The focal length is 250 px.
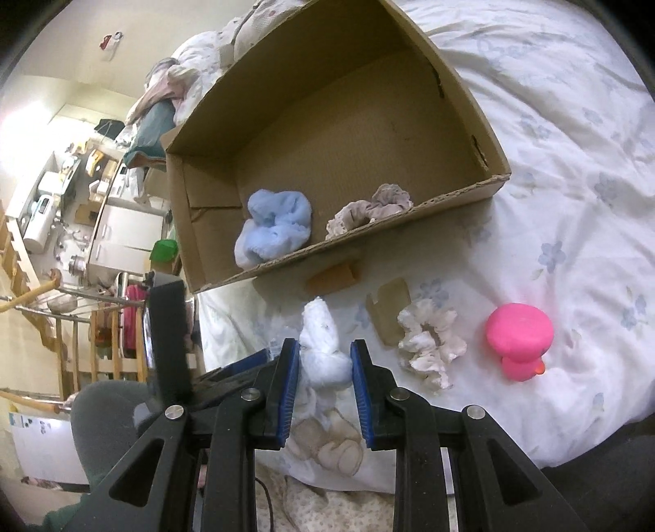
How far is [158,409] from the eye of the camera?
0.12 metres

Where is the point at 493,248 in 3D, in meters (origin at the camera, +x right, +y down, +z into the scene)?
(0.123, -0.026, 0.155)

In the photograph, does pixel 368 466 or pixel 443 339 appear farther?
pixel 368 466

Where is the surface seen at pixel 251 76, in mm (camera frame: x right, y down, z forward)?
(-70, -196, 170)

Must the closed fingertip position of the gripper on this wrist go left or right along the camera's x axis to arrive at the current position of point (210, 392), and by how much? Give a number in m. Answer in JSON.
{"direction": "left", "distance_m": 0.074}

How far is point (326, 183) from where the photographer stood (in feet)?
0.79

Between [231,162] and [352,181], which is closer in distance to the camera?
[352,181]

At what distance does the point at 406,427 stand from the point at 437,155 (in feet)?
0.66

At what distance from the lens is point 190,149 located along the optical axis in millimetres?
249

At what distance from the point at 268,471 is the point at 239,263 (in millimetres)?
343

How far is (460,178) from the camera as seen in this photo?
17.0 cm

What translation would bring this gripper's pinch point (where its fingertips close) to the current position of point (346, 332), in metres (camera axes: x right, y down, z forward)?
(0.017, 0.007, 0.093)

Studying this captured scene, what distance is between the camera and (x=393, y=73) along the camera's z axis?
0.17 metres

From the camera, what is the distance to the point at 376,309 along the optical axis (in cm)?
20.7

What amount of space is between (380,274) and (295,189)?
0.445ft

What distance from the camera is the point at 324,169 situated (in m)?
0.24

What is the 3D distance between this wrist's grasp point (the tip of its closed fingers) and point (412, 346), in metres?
0.06

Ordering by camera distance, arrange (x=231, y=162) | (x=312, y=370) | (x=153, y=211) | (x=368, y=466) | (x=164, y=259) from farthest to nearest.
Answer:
(x=153, y=211), (x=164, y=259), (x=231, y=162), (x=368, y=466), (x=312, y=370)

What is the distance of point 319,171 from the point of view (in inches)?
9.57

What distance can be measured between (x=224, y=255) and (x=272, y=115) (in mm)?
181

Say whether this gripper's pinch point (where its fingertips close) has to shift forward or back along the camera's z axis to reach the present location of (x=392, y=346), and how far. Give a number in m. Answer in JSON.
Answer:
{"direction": "forward", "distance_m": 0.063}

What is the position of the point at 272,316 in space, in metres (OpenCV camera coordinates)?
(-0.061, 0.038, 0.283)

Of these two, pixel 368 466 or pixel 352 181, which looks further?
pixel 352 181

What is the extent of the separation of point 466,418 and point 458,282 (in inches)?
5.01

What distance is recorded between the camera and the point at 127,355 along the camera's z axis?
4.823ft

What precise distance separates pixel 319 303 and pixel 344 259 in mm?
110

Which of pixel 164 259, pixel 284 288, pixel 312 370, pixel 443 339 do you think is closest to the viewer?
pixel 312 370
